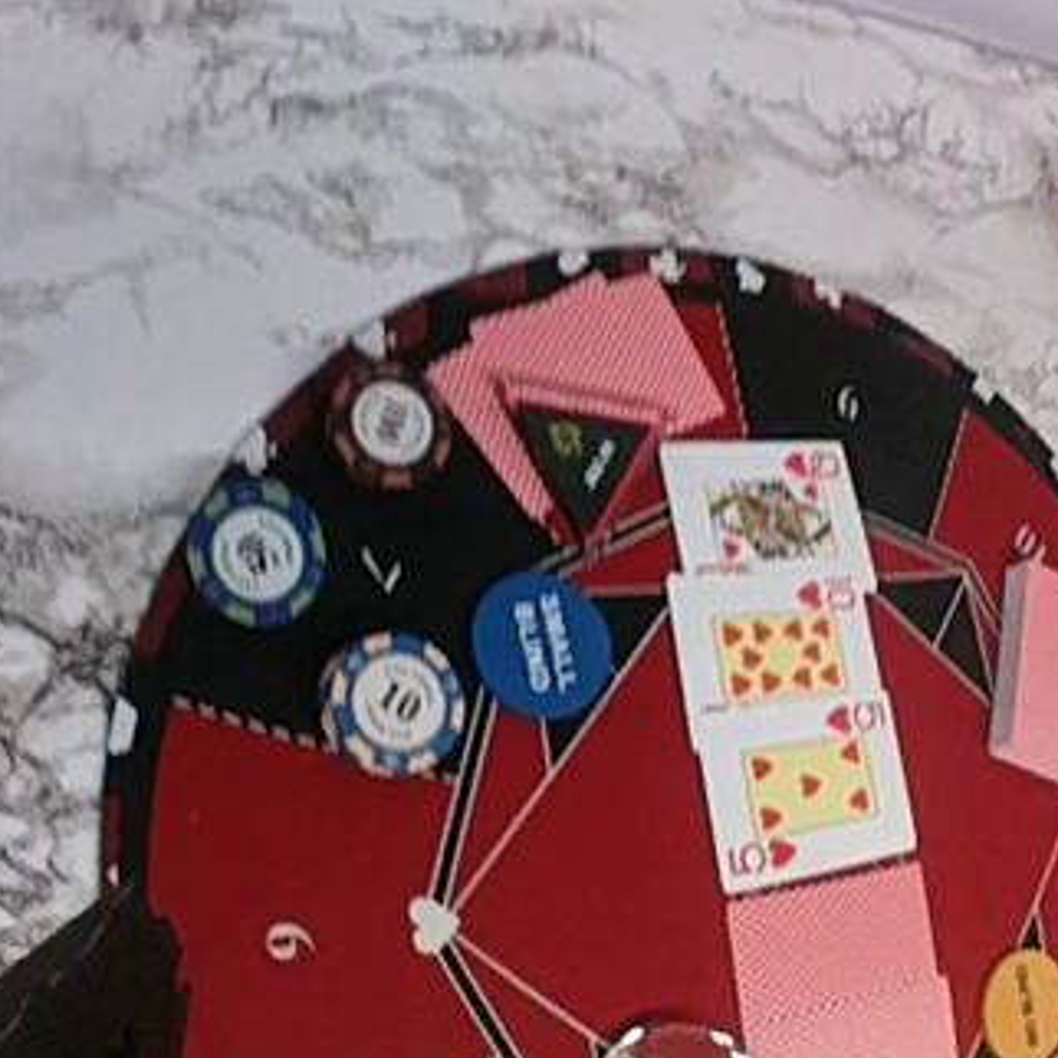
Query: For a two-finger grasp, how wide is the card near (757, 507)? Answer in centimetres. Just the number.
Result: 5.2
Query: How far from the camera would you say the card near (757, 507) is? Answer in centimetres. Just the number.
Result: 41.6
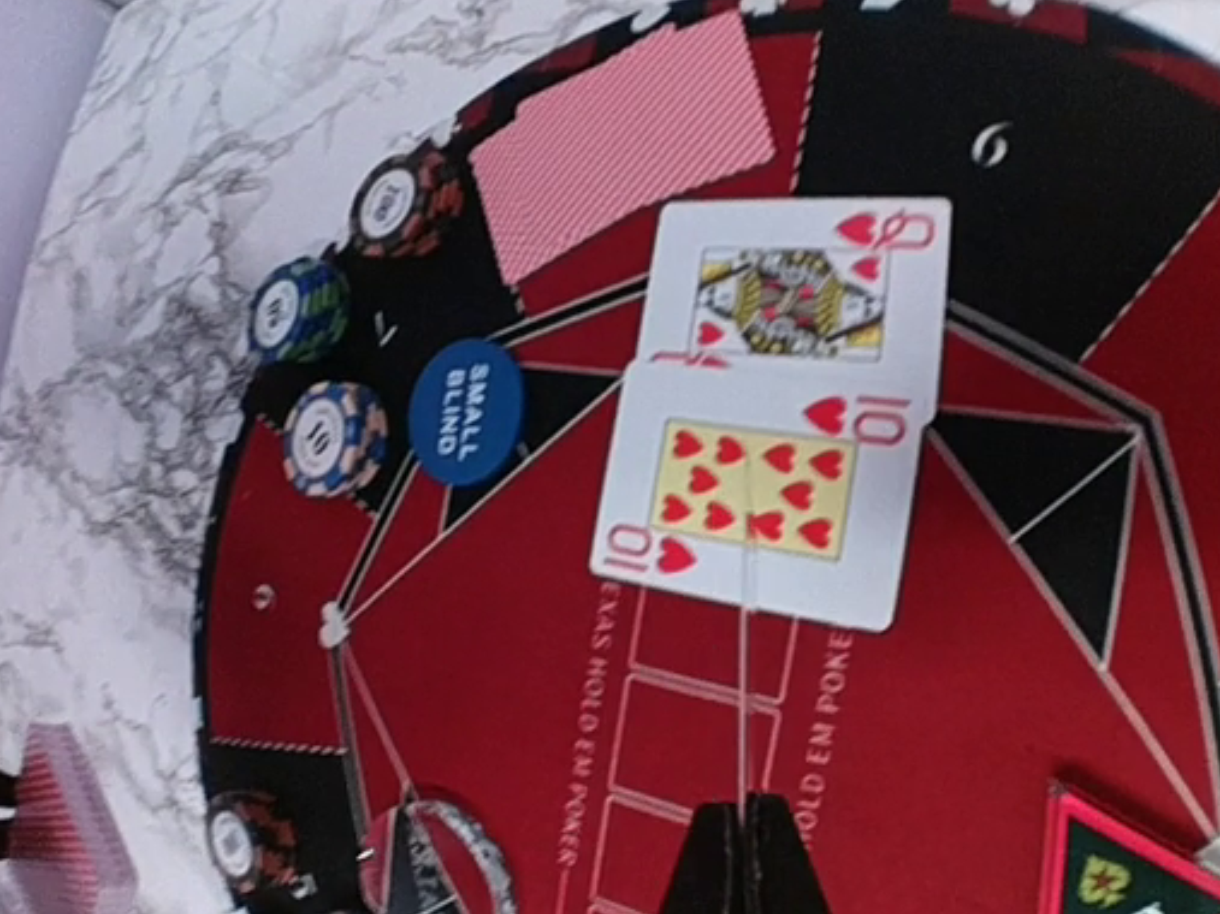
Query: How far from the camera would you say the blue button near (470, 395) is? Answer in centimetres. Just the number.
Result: 26.1
